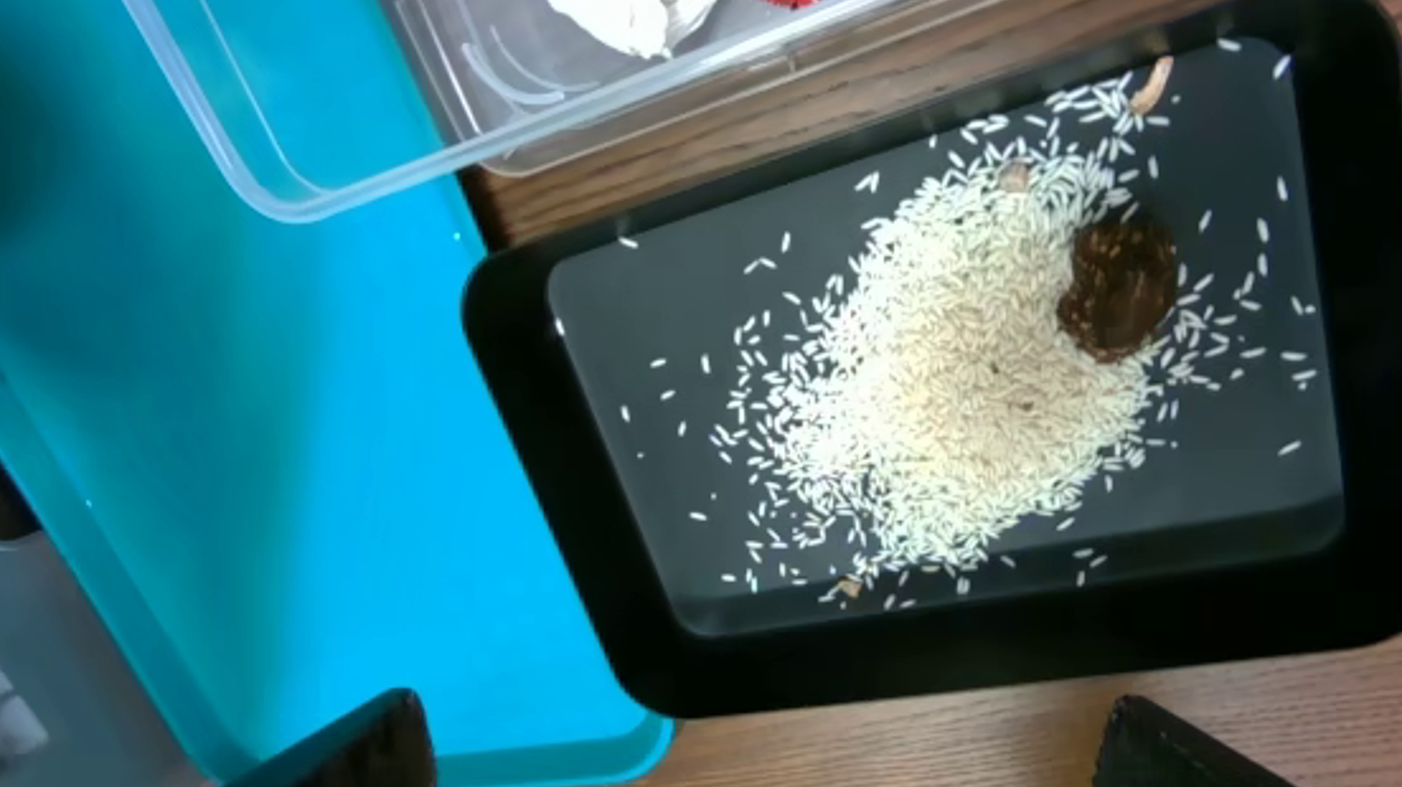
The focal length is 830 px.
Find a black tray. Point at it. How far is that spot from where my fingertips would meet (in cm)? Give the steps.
Where the fingertips would meet: at (758, 738), depth ≈ 9.5 cm
Black tray: at (1278, 562), depth ≈ 27.9 cm
Ahead = object depth - fingertip depth = 27.9 - 9.5 = 18.4 cm
Right of the fingertips ≈ 17.7 cm
Down from the fingertips ≈ 0.8 cm
Straight-line distance = √(ahead² + right² + down²) = √(18.4² + 17.7² + 0.8²) = 25.5 cm
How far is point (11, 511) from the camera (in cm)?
41.8
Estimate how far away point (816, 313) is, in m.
0.29
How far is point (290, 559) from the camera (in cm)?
39.7
